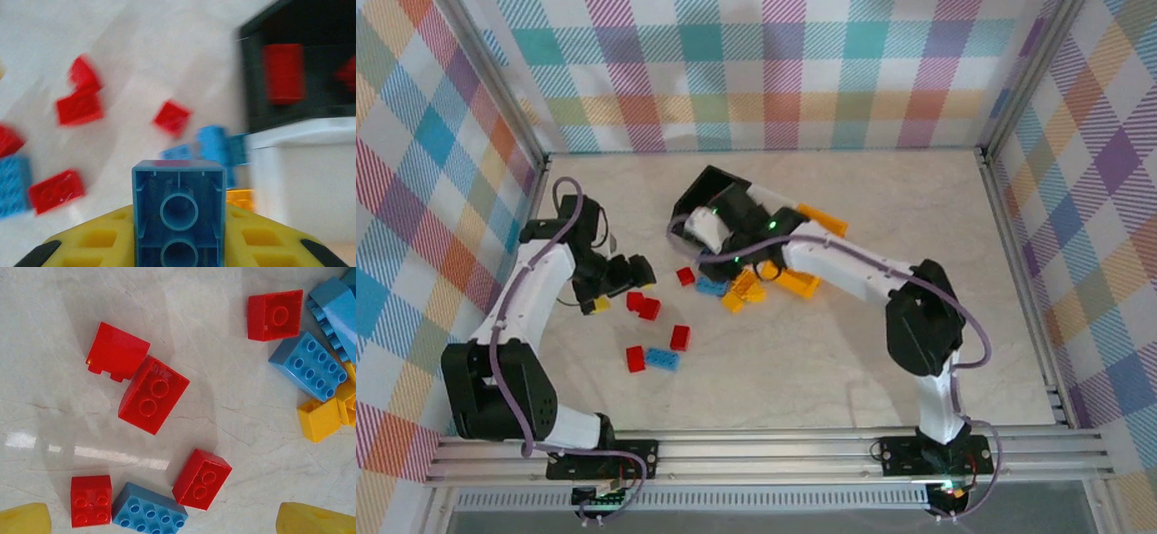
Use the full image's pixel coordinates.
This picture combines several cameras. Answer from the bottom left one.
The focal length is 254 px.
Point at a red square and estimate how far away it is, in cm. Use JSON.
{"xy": [91, 500], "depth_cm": 19.8}
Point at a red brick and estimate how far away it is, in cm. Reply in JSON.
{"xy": [202, 478], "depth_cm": 21.7}
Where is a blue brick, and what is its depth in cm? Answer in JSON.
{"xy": [149, 511], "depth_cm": 21.4}
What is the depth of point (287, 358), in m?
0.200
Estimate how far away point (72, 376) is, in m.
0.180
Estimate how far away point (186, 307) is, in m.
0.183
